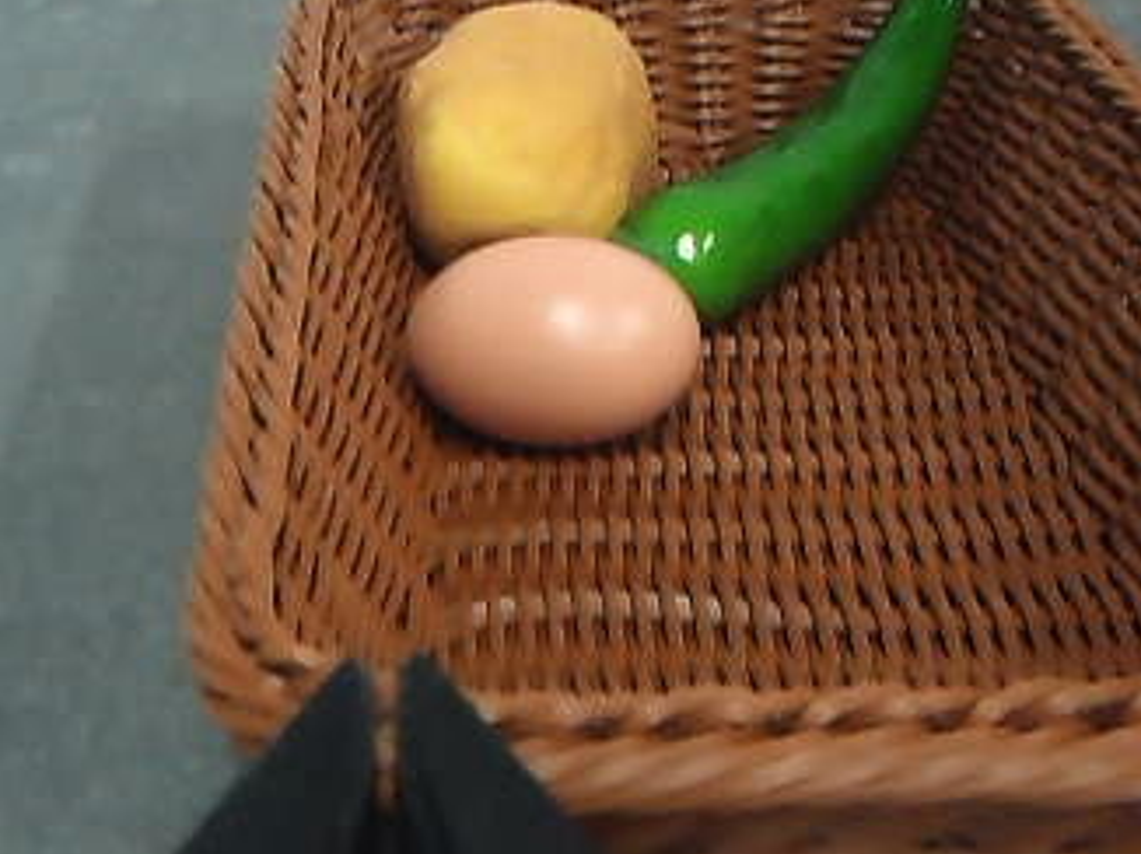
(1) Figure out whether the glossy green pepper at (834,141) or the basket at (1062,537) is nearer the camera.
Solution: the basket
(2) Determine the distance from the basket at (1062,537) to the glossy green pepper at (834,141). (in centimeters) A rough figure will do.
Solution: about 12 centimeters
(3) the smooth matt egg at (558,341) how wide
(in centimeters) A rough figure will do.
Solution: about 6 centimeters
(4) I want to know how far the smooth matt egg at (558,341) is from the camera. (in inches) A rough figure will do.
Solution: about 12 inches
